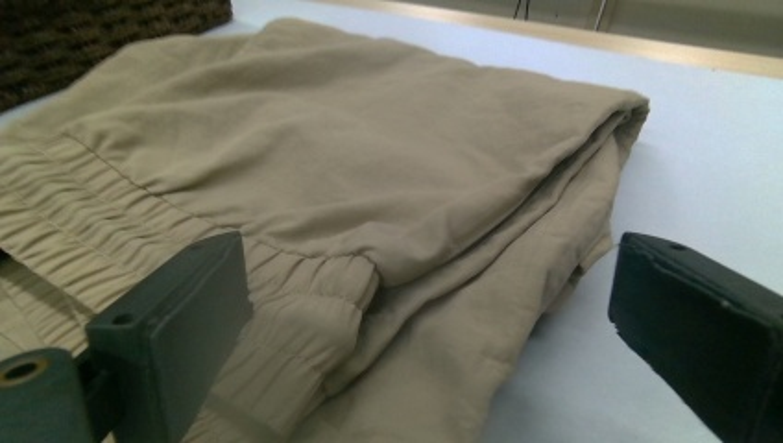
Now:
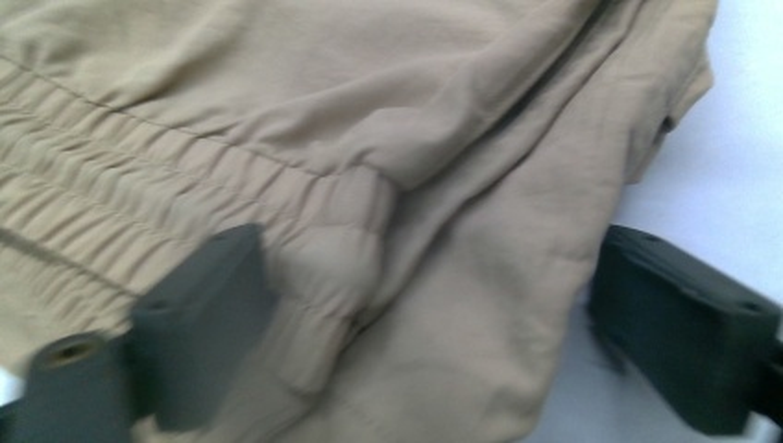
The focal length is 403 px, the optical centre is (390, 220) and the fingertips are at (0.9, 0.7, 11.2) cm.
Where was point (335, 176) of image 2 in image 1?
[321, 261]
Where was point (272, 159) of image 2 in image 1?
[271, 247]
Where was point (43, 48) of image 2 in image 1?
[109, 138]
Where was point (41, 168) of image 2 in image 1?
[78, 230]
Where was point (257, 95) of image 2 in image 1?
[271, 201]
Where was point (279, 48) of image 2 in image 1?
[295, 168]
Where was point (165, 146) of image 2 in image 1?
[187, 229]
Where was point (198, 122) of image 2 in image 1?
[219, 215]
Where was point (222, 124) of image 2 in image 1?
[238, 220]
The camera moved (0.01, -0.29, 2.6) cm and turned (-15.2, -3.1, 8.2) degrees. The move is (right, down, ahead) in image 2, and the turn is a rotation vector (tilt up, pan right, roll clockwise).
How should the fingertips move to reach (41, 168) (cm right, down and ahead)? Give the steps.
Same point in image 1: (78, 230)
Lens distortion: small
Corrected for the turn = (78, 230) rotated by (15.2, 3.1, -8.2) degrees = (104, 166)
Shift in x = 104 - 41 = 63 px
Pixels from centre = 104 - 390 = -286 px
Depth = (focal length · move right - pixels from centre · move ahead) / shift = (403 · 0.01 - (-286) · 2.6) / 63 = (4.03 - (-743.6)) / 63 = 747.63 / 63 = 11.9 cm
Right of the camera = (x - centre x) · depth / focal length = (41 - 390) · 11.9 / 403 = -10.3 cm
Down from the camera = (y - centre y) · depth / focal length = (168 - 220) · 11.9 / 403 = -1.5 cm
Offset = (right, down, depth) - fingertips = (-10.3, -1.5, 11.9) - (0.9, 0.7, 11.2) = (-11.2, -2.2, 0.7) cm
Between the fingers? no
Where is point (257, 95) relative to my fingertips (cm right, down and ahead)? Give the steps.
Same point in image 1: (271, 201)
Lens distortion: small
Corrected for the turn = (271, 201) rotated by (15.2, 3.1, -8.2) degrees = (280, 108)
Shift in x = 280 - 257 = 23 px
Pixels from centre = 280 - 390 = -110 px
Depth = (focal length · move right - pixels from centre · move ahead) / shift = (403 · 0.01 - (-110) · 2.6) / 23 = (4.03 - (-286)) / 23 = 290.03 / 23 = 12.6 cm
Right of the camera = (x - centre x) · depth / focal length = (257 - 390) · 12.6 / 403 = -4.2 cm
Down from the camera = (y - centre y) · depth / focal length = (95 - 220) · 12.6 / 403 = -3.9 cm
Offset = (right, down, depth) - fingertips = (-4.2, -3.9, 12.6) - (0.9, 0.7, 11.2) = (-5.1, -4.6, 1.4) cm
Between the fingers? no
